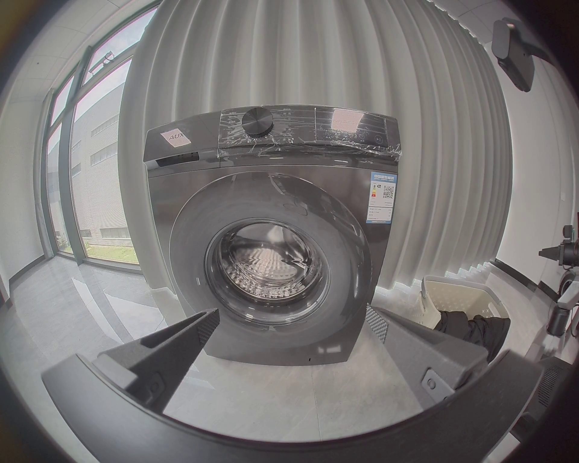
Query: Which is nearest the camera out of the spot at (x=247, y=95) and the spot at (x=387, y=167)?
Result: The spot at (x=387, y=167).
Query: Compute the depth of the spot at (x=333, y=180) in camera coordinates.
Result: Around 29.2 cm.
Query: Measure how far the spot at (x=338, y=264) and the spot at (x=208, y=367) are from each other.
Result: Around 68.1 cm.
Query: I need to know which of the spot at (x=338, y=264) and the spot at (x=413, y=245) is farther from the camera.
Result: The spot at (x=413, y=245).
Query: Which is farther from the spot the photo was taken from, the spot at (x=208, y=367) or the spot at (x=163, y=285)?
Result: The spot at (x=163, y=285).
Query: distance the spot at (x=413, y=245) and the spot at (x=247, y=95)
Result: Around 127.9 cm.
